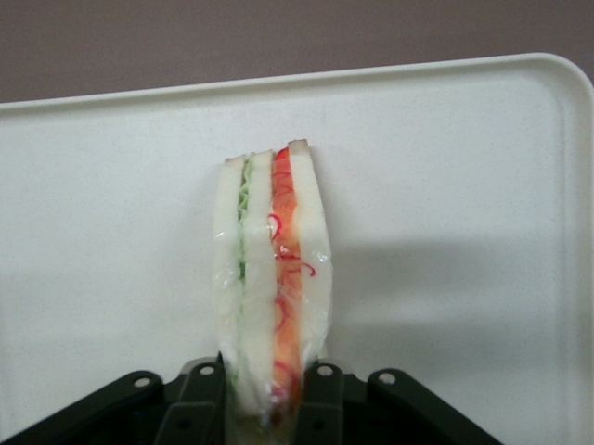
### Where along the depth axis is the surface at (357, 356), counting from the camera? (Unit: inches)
The depth is 8.6 in.

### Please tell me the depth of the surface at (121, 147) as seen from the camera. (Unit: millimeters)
The surface at (121, 147) sits about 215 mm away.

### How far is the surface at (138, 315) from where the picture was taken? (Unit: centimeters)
I'd estimate 22.5 cm.

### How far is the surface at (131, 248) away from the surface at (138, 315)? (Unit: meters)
Around 0.042 m.

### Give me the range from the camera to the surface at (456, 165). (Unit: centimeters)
Maybe 20.6 cm.

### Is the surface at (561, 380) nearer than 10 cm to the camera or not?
no

